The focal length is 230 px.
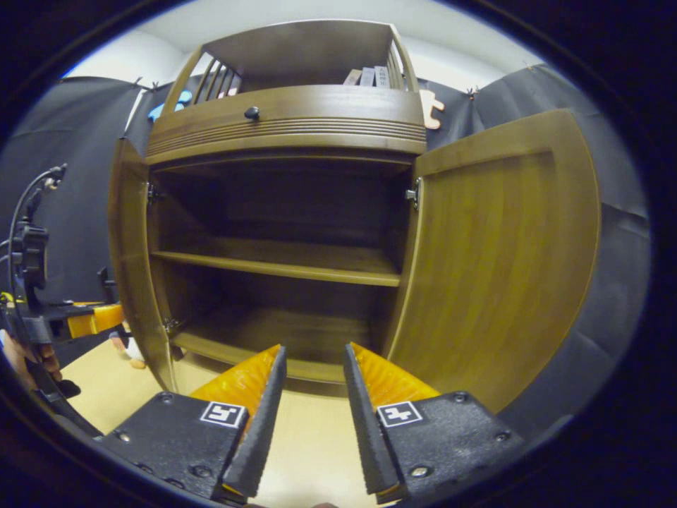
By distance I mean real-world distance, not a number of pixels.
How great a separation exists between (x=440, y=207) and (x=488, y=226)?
0.102 m

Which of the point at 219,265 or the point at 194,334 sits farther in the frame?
the point at 194,334

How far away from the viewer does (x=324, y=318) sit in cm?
77.0

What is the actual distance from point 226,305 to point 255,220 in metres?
0.384

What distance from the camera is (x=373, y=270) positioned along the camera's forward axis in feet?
1.436

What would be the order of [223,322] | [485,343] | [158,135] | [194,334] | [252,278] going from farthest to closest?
[252,278] > [223,322] > [194,334] > [158,135] > [485,343]

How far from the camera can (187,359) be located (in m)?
0.528

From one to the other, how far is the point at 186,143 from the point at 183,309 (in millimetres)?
523

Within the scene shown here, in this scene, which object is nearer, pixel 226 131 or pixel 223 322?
pixel 226 131

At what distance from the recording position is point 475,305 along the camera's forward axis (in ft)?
0.600

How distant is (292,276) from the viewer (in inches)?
15.51

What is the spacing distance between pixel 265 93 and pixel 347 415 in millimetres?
825

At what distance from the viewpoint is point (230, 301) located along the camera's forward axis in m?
0.797

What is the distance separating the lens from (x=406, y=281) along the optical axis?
0.364 m

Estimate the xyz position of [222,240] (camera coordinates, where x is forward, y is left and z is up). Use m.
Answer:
(0.621, 0.351, 0.050)

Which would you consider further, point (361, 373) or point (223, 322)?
point (223, 322)

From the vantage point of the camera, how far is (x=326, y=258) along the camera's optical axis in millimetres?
508

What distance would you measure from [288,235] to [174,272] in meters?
0.379

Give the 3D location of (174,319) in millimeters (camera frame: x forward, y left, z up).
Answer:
(497, 465, -213)

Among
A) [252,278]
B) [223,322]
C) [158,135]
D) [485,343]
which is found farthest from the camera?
[252,278]

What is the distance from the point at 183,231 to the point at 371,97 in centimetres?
58.3

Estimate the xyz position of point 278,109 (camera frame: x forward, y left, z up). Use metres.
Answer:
(0.306, 0.093, 0.287)

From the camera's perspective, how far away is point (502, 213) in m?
0.150
